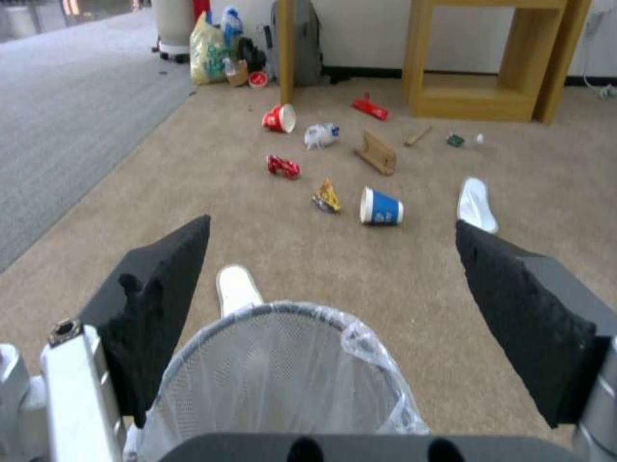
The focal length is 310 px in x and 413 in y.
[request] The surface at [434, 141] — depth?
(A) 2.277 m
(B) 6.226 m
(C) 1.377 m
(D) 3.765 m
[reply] (C)
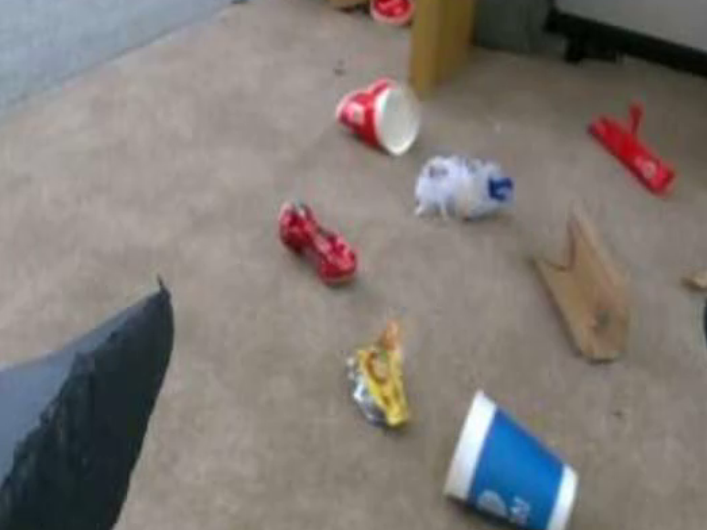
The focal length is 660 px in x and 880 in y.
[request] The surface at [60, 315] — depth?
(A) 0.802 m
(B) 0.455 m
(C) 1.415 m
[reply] (A)
